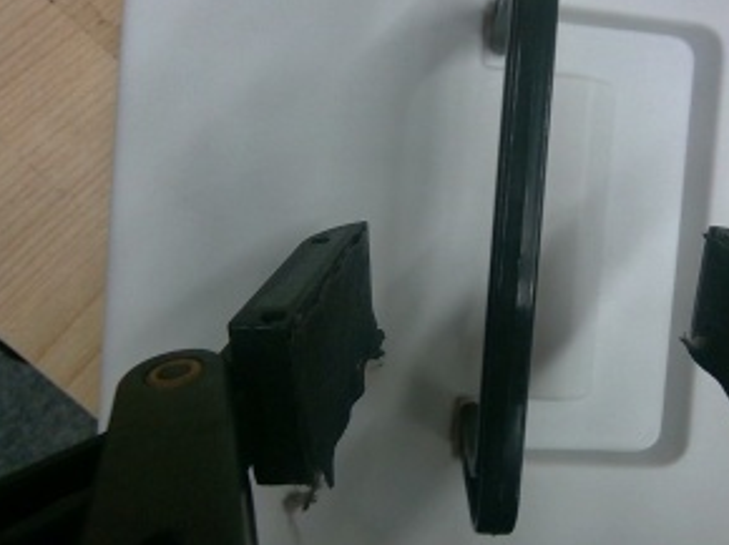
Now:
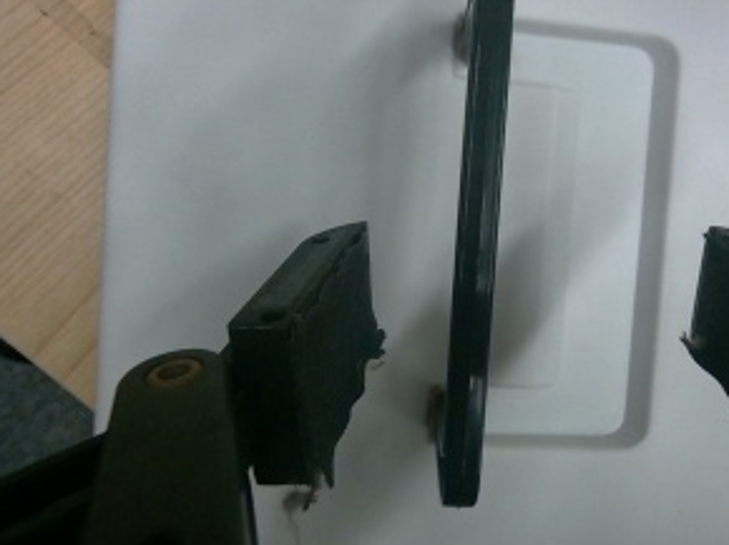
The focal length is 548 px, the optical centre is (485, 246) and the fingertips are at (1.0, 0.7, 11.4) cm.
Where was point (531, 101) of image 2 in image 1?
[564, 93]
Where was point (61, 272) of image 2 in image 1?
[65, 272]
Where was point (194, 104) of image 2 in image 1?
[205, 97]
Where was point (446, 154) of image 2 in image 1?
[473, 149]
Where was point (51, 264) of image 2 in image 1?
[55, 265]
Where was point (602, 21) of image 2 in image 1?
[640, 8]
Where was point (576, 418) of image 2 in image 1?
[609, 432]
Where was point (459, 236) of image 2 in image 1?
[496, 238]
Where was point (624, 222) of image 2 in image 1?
[662, 223]
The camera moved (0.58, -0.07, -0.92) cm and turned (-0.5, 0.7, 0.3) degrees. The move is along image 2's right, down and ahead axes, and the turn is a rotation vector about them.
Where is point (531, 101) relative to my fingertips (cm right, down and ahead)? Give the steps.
Match in image 1: (564, 93)
Lens distortion: small
With the camera's turn undone = (564, 93) rotated by (0.5, -0.7, -0.3) degrees = (557, 88)
Disparity in x = 557 − 531 = 26 px
Pixels from centre = 557 − 485 = 72 px
Depth = (focal length × move right − pixels from centre × move ahead) / disparity = (548 × 0.58 − 72 × (-0.92)) / 26 = (317.84 − (-66.24)) / 26 = 384.08 / 26 = 14.8 cm
Right of the camera = (x − centre x) × depth / focal length = (531 − 485) × 14.8 / 548 = 1.2 cm
Down from the camera = (y − centre y) × depth / focal length = (101 − 246) × 14.8 / 548 = -3.9 cm
From the fingertips = (right, down, depth) − fingertips = (1.2, -3.9, 14.8) − (1.0, 0.7, 11.4) = (0.2, -4.6, 3.4) cm
Between the fingers? no
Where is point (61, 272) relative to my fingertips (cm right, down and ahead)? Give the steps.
Match in image 1: (65, 272)
Lens distortion: small
With the camera's turn undone = (65, 272) rotated by (0.5, -0.7, -0.3) degrees = (55, 270)
Disparity in x = 55 − 61 = -6 px, too small to triangulate
Estimated depth ≈ 15.8 cm
Right of the camera ≈ -12.4 cm
Down from the camera ≈ 0.8 cm
From the fingertips = (right, down, depth) − fingertips = (-12.4, 0.8, 15.8) − (1.0, 0.7, 11.4) = (-13.4, 0.1, 4.4) cm
Between the fingers? no
